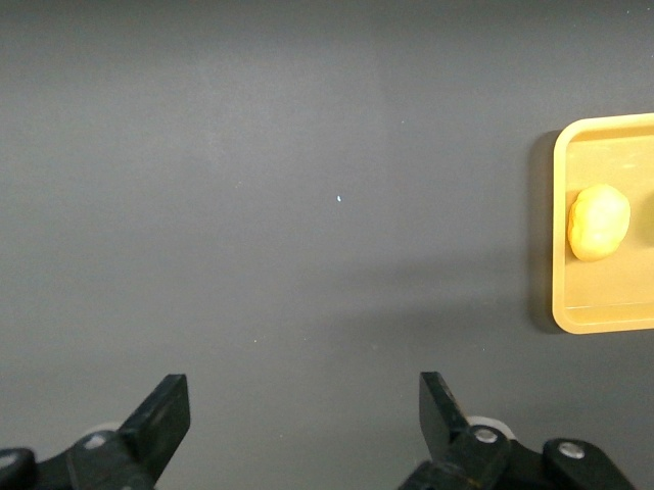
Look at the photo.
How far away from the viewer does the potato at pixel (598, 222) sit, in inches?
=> Depth: 17.8 inches.
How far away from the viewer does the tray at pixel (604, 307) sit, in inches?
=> Depth: 20.3 inches.
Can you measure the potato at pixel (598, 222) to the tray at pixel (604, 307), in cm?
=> It comes to 13.7 centimeters.
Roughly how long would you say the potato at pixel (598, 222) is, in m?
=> Looks like 0.090 meters.
